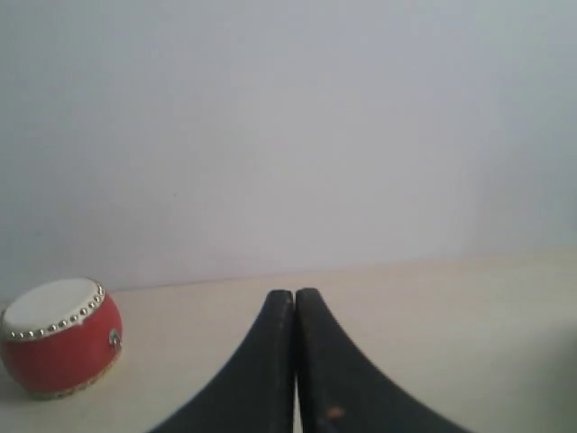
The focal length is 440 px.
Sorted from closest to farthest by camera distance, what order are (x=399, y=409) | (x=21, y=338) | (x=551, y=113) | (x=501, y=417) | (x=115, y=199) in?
(x=399, y=409) → (x=501, y=417) → (x=21, y=338) → (x=551, y=113) → (x=115, y=199)

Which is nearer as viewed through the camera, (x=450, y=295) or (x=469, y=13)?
(x=469, y=13)

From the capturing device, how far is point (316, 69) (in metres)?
0.58

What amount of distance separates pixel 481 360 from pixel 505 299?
0.404 feet

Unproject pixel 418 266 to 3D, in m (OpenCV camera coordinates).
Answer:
(0.205, 0.105, 0.694)

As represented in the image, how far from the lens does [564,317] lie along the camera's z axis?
1.811 ft

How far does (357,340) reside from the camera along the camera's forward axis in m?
0.56

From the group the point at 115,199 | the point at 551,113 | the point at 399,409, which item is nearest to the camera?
the point at 399,409

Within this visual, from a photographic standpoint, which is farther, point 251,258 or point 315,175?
point 251,258

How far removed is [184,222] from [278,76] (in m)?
0.27

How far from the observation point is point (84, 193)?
2.207 feet

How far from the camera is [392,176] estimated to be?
0.65 metres

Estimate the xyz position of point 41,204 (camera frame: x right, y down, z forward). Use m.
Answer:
(-0.375, 0.007, 0.682)

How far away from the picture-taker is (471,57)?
0.57 meters

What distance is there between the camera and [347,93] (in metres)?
0.60

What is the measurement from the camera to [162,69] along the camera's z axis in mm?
589

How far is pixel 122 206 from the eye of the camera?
68.1 centimetres

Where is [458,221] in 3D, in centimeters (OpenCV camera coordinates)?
(26.1, 3.4, 68.1)

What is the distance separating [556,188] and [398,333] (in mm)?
326

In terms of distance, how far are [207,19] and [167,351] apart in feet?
1.41

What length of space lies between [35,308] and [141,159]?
9.29 inches

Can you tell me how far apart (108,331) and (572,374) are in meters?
0.53
